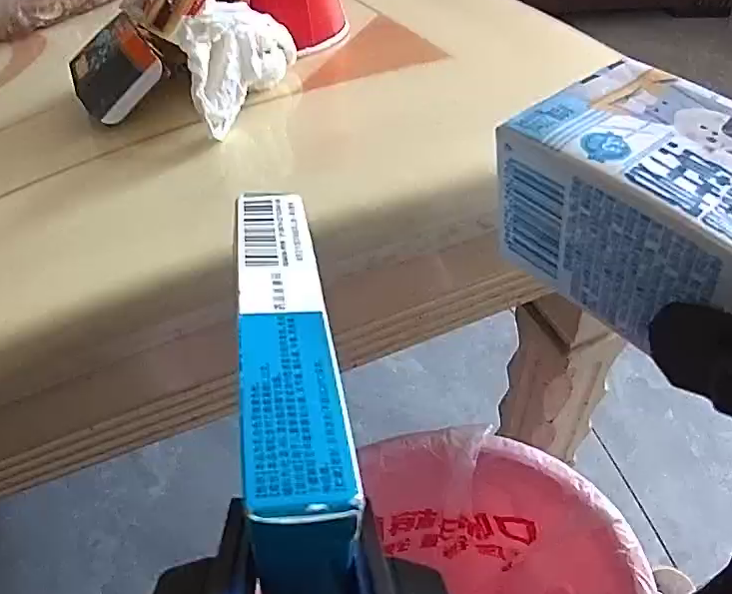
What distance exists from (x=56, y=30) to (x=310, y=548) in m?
0.59

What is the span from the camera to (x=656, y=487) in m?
0.63

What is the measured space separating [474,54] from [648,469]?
523 millimetres

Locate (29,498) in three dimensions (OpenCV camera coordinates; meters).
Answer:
(-0.421, 0.247, 0.657)

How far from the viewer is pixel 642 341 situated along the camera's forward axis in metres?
0.13

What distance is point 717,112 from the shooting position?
0.14 meters

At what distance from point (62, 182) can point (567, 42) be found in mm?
323

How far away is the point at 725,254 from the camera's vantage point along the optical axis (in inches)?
4.01

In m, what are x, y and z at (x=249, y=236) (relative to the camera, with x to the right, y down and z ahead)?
(-0.029, -0.016, 0.153)

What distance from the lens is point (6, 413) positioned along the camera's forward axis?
22.5cm

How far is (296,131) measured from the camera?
0.979ft

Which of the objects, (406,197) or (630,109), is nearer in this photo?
(630,109)

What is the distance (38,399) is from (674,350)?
23.2 cm

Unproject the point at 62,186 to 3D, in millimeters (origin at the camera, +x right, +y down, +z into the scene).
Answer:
(-153, -61, 285)

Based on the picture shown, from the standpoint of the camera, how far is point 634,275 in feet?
0.40

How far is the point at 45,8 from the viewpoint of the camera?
0.52 metres

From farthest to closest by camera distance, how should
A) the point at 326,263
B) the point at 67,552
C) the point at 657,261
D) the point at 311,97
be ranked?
the point at 67,552, the point at 311,97, the point at 326,263, the point at 657,261

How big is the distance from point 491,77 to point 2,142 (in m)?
0.30

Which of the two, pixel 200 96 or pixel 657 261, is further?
pixel 200 96

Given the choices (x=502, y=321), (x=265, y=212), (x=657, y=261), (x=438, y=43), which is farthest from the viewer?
(x=502, y=321)

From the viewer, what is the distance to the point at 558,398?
468mm

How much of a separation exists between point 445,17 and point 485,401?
0.47m

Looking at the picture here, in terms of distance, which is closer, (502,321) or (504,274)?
(504,274)
